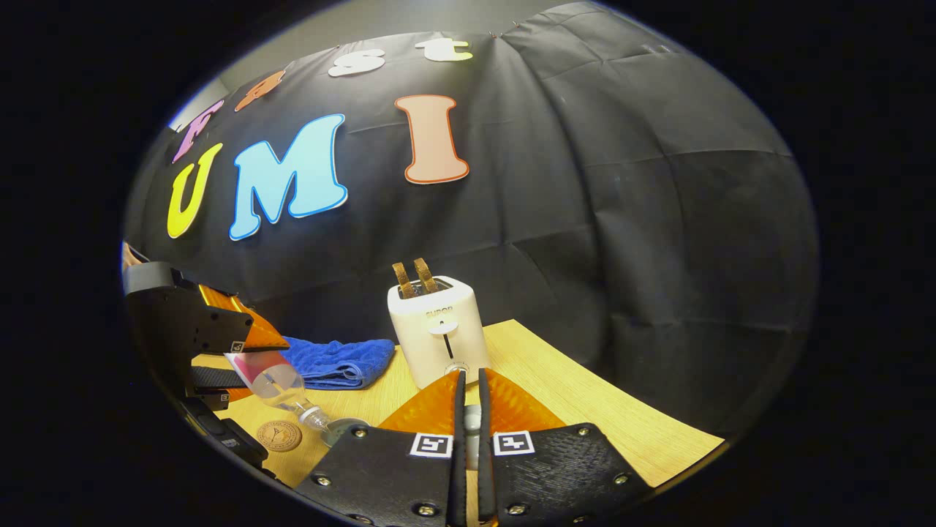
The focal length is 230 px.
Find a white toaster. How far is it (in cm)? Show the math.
Pixel: (436, 319)
Endpoints: (399, 341), (480, 322)
Size in the image = √((480 - 399)² + (341 - 322)²) = 83 px
Real size ≈ 11.4 cm
Depth = focal length · real size / size in the image = 230 · 11.4 / 83 = 31.6 cm
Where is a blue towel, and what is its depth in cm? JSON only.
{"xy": [336, 367], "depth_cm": 33.0}
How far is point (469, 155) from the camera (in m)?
0.53
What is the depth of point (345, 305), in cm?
46.0
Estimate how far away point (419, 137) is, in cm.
48.4
